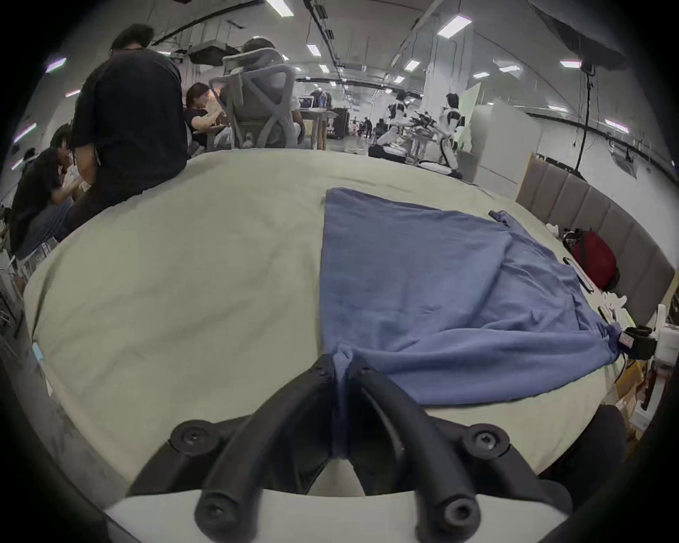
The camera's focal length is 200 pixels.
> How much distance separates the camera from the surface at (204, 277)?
176mm
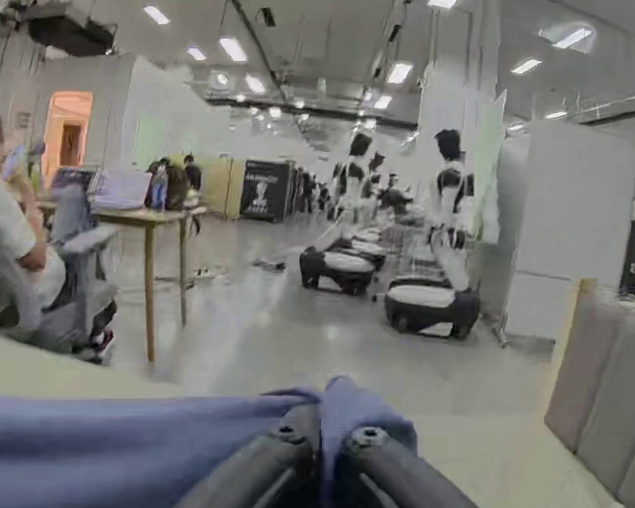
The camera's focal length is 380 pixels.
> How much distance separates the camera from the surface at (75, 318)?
1130mm
